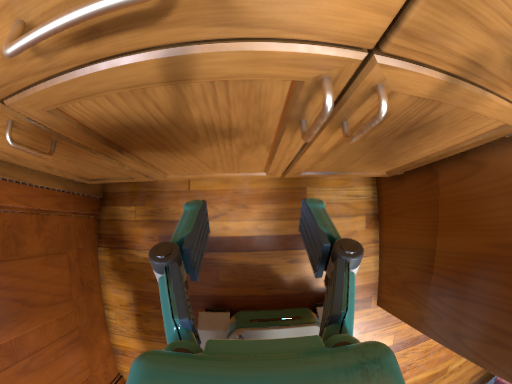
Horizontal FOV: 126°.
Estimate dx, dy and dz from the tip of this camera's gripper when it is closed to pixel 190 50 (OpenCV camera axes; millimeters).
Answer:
(-52, -134, 24)

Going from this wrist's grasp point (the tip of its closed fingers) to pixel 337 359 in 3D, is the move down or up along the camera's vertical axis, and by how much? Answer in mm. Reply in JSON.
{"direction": "down", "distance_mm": 20}

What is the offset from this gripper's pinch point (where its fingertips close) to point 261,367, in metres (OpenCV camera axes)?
(0.002, 0.020, -0.092)

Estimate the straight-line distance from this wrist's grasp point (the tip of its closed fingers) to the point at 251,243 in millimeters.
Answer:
719

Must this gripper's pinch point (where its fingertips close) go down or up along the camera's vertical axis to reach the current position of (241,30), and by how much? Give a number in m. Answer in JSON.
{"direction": "up", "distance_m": 0.135}

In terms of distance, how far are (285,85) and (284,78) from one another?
0.023 metres

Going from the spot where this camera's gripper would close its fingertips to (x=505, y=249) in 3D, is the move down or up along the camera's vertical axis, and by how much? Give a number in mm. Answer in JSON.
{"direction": "down", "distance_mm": 99}

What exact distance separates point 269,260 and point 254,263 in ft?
0.183

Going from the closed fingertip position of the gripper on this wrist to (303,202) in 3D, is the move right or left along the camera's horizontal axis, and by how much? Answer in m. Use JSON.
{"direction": "right", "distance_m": 0.029}

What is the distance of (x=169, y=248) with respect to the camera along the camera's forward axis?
97 mm

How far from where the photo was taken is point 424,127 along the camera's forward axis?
0.312 meters

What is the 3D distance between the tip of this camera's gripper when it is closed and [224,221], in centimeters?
72.0

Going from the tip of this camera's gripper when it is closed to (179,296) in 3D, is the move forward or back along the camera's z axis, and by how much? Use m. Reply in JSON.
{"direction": "back", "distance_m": 0.059}

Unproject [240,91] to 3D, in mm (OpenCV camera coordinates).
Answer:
(-17, -109, 238)

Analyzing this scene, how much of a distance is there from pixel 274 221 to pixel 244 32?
743 millimetres

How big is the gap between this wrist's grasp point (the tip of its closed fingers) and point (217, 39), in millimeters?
147

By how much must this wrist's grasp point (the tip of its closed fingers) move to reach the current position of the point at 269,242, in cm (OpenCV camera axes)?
(5.0, 16.4, 70.1)

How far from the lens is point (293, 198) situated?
33.77 inches

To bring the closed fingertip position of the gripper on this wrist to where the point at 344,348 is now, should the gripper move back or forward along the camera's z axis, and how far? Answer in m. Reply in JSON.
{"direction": "back", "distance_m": 0.087}

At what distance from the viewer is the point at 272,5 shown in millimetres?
115
